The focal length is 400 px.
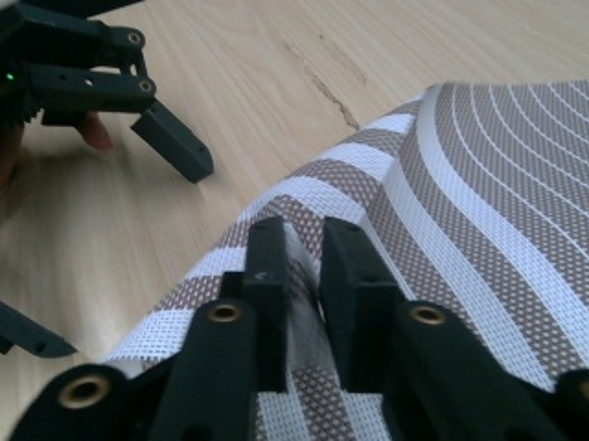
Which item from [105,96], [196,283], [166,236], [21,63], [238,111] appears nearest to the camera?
[196,283]

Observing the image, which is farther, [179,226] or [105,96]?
[179,226]

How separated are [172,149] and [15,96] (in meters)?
0.066

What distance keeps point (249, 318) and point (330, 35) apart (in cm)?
25.0

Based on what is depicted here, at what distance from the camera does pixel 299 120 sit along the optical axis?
22.6 cm

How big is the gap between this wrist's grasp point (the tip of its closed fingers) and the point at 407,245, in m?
0.069

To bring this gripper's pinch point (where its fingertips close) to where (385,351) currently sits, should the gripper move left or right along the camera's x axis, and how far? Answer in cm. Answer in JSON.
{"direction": "right", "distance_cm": 1.7}

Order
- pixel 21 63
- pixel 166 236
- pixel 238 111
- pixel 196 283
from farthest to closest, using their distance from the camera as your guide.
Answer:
1. pixel 238 111
2. pixel 166 236
3. pixel 21 63
4. pixel 196 283

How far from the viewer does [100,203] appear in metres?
0.199

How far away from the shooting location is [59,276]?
17.6 cm

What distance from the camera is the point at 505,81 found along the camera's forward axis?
23.6cm

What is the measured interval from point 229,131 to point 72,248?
0.336 ft

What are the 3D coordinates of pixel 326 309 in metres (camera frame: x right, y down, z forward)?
(0.007, 0.021, 0.093)

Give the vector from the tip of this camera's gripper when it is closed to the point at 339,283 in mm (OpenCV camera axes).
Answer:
(9, 6, -30)

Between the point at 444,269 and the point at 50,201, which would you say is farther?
the point at 50,201

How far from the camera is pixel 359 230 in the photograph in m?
0.095

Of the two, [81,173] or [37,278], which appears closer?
[37,278]

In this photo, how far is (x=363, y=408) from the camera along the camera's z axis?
0.316ft

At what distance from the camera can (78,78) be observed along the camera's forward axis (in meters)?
0.157

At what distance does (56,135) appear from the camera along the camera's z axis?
0.747 ft

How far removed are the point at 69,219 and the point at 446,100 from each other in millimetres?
208

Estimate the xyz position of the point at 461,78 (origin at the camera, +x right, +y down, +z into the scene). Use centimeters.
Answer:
(9.6, -8.3, 24.0)

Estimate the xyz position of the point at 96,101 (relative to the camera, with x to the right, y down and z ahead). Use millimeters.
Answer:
(-86, -51, 166)

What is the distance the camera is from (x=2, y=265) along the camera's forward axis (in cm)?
17.9

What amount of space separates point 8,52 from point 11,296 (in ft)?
0.342

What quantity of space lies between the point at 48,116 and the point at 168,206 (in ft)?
0.229

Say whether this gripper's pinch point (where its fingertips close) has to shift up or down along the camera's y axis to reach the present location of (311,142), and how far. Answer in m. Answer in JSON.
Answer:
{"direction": "up", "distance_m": 0.048}
